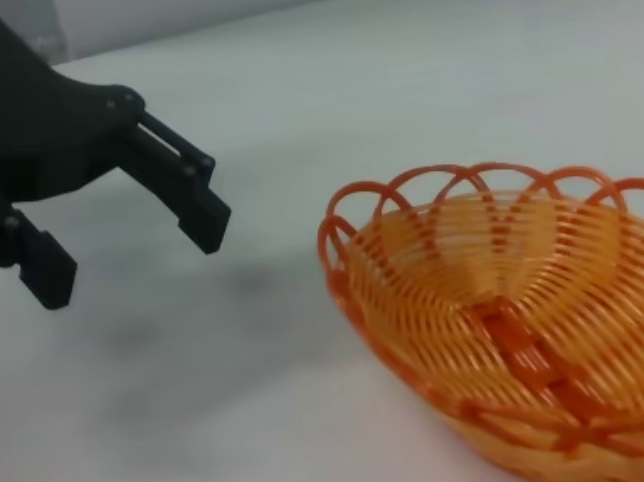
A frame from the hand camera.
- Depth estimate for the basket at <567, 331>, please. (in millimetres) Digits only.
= 345
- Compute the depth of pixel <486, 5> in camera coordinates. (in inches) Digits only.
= 30.2
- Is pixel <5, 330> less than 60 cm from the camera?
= yes
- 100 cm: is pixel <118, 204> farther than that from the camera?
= no
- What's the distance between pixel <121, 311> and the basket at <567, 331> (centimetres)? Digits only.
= 18.4
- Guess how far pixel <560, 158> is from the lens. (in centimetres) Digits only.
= 49.5
